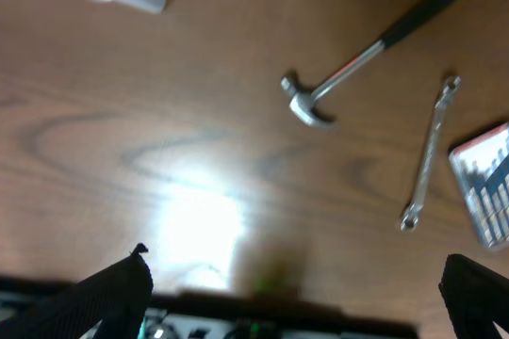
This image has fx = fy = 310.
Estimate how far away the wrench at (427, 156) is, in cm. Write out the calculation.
True size: about 17.0 cm
Edge pixels: (405, 230), (453, 76)
Size in pixels = sqrt((453 - 405)^2 + (230 - 76)^2) = 161 px
Distance from the camera = focal length * true size / size in pixels = 310 * 17.0 / 161 = 32.7 cm
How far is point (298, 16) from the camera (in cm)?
28.4
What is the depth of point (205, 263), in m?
0.347
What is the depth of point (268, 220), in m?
0.336
